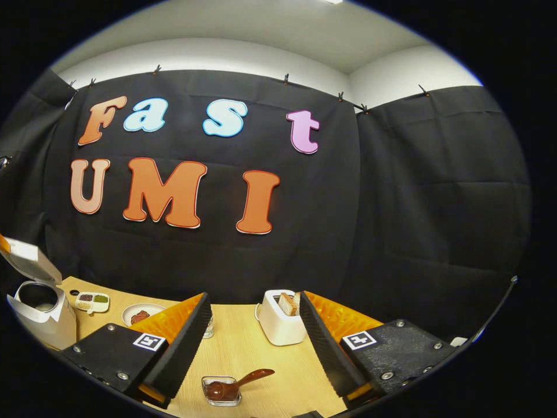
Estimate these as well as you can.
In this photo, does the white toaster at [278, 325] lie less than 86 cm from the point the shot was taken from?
yep
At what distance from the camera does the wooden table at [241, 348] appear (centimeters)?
43.2
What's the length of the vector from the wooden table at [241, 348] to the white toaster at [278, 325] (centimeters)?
16.5
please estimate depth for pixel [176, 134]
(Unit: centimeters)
66.7
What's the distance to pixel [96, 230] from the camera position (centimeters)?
55.0
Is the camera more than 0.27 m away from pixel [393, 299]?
yep
